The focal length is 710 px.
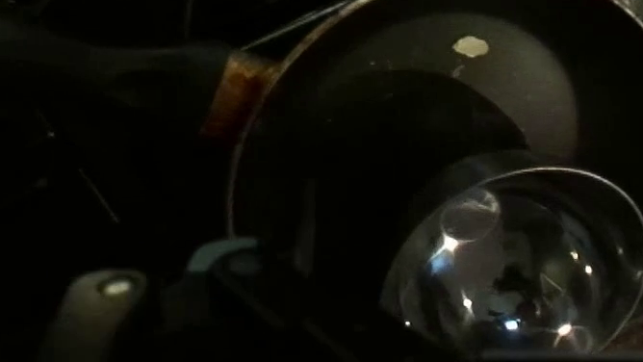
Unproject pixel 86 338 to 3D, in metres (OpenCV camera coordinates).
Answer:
(-0.032, 0.021, 0.101)

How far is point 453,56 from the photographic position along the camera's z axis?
31.4 centimetres

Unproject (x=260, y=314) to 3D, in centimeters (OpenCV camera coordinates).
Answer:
(-0.9, 1.9, 10.5)

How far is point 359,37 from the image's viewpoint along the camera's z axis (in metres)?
0.303

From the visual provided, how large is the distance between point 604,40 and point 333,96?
12.1cm

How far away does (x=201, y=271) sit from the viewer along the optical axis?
0.399ft

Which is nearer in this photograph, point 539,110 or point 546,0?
point 546,0

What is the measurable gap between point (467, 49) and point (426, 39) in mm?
20

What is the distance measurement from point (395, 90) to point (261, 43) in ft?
0.219

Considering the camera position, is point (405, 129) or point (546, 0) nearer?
point (546, 0)

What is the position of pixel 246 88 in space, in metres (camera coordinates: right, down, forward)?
(-0.028, -0.036, 0.271)

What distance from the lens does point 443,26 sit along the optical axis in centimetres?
30.7

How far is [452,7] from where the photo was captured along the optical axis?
0.300m

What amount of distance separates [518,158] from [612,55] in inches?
2.38

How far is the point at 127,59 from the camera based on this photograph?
0.254 meters

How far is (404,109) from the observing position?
324 millimetres

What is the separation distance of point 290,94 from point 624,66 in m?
0.146

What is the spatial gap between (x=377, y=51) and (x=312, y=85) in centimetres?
3.3

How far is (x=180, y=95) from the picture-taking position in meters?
0.265

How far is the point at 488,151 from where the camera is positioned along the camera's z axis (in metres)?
0.326
